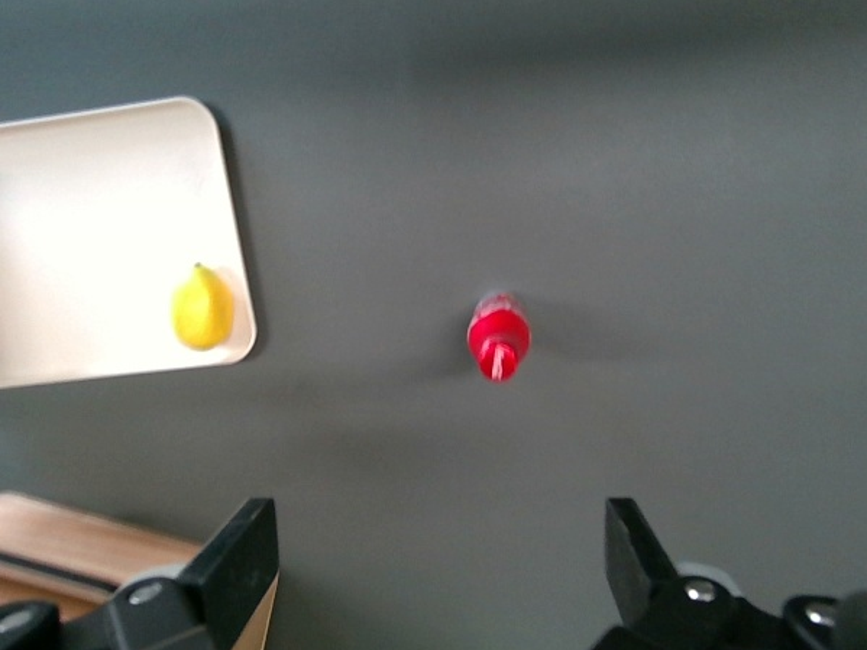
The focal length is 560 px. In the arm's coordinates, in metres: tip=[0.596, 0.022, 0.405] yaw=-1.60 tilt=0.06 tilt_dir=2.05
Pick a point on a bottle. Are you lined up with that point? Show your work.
Bottle: at (500, 330)
Going straight down, the gripper lands at: (480, 322)
Error right in the image ≈ 0.015 m
Error up in the image ≈ -0.003 m
Image right, in the arm's axes = (cos(yaw), sin(yaw)) = (cos(-1.60), sin(-1.60)) = (-0.029, -1.000)
Image up, in the arm's axes = (-sin(yaw), cos(yaw)) = (1.000, -0.029)
Move = error right × image right + error up × image up = 0.015 × (-0.029, -1.000) + (-0.003) × (1.000, -0.029) = (-0.003, -0.015) m
Goal = tip + move = (0.596, 0.022) + (-0.003, -0.015) = (0.593, 0.007) m
Distance to move = √((-0.003)² + (-0.015)²) = 0.015 m
Lined up (within 0.02 m)? 0.015 < 0.02, so yes
